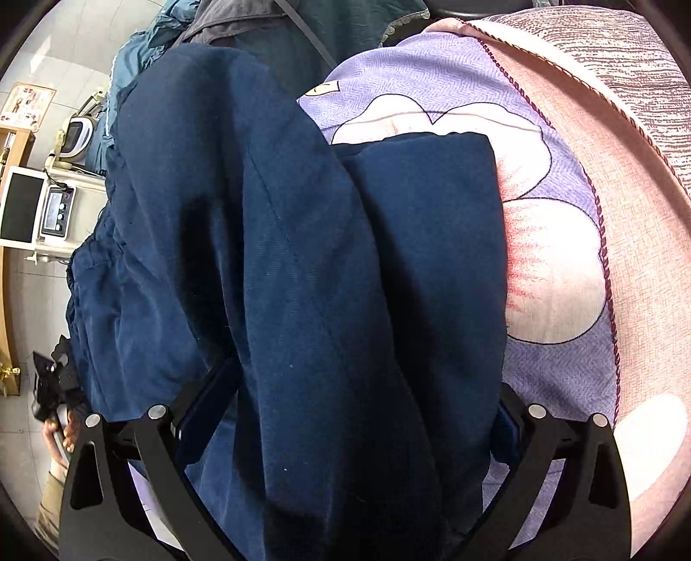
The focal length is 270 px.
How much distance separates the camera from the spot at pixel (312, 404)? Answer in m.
0.07 m

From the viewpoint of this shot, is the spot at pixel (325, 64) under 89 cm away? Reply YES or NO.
YES

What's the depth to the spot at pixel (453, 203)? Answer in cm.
9 cm

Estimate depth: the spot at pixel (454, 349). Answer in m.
0.08 m

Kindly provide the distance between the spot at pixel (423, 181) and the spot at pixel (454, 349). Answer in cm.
6 cm

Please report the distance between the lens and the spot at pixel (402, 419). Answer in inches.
3 in

